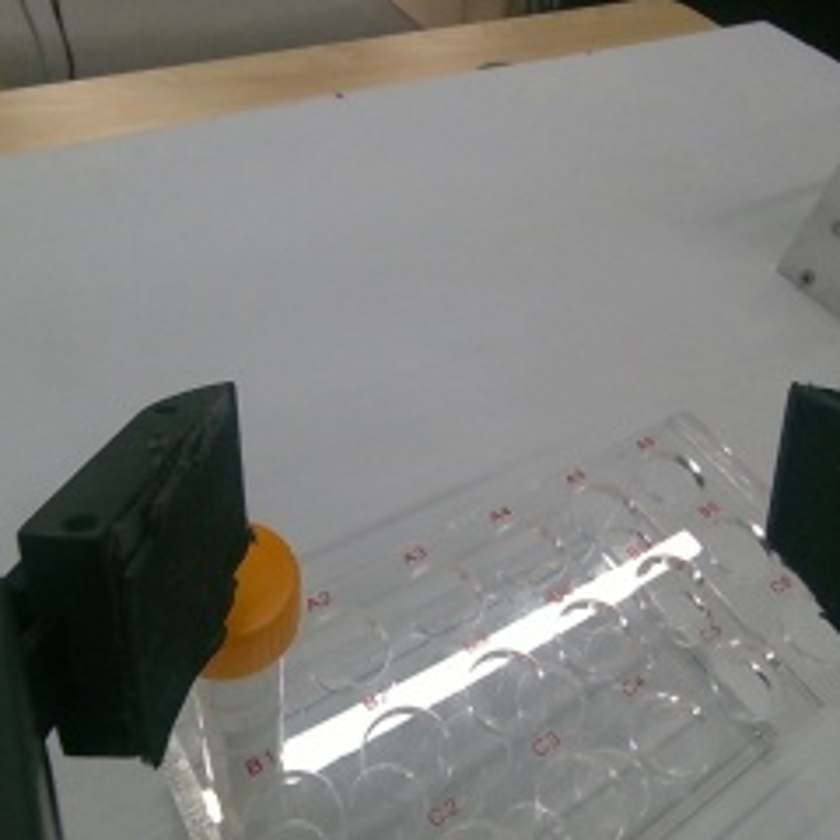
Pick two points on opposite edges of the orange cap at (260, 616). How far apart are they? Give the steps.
Actual size ~ 1.6 cm
Opposite edges: (241, 677), (285, 544)
Size in pixels = sqrt((285 - 241)**2 + (677 - 544)**2) = 140 px
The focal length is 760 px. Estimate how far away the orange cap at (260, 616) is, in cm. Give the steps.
Depth = focal length * actual size / size in pixels = 760 * 1.6 / 140 = 8.7 cm
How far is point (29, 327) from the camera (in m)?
0.297
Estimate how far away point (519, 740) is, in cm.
15.1
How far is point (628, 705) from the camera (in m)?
0.159
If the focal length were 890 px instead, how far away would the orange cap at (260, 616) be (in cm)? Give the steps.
Depth = focal length * actual size / size in pixels = 890 * 1.6 / 140 = 10.2 cm
